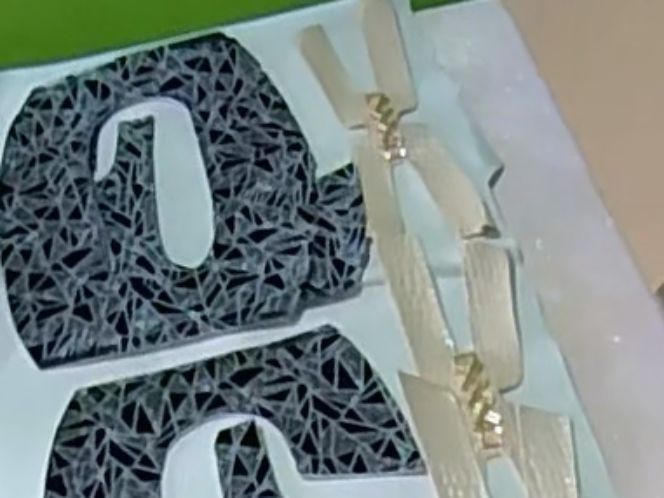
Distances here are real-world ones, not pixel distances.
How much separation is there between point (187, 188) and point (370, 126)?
0.400 feet

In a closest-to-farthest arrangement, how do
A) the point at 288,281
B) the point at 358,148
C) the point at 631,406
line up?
the point at 631,406
the point at 288,281
the point at 358,148

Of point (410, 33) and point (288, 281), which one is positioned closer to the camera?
point (288, 281)

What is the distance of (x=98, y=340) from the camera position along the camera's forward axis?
597 mm

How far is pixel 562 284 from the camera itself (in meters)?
0.59

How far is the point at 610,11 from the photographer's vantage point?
581 millimetres

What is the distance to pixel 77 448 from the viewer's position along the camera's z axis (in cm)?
55.4

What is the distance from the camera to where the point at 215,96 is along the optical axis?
705 mm

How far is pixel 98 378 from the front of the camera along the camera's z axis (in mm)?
581

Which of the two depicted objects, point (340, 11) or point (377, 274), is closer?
point (377, 274)

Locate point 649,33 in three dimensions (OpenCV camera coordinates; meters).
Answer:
(0.174, -0.118, 0.574)

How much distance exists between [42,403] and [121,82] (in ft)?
0.79

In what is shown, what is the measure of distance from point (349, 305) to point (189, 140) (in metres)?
0.17

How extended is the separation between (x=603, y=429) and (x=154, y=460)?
230mm

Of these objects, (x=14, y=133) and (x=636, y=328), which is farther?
(x=14, y=133)

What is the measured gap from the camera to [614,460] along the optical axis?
20.74 inches

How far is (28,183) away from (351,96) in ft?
0.69

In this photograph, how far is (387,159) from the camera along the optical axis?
66.6 cm

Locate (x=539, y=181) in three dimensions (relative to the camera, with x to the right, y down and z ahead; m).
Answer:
(0.127, -0.041, 0.646)

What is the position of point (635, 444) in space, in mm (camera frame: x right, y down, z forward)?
(154, 100, 531)

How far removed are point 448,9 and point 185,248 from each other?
26.0cm

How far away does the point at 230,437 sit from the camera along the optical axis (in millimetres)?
544

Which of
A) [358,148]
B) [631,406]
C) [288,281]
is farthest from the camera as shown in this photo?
[358,148]
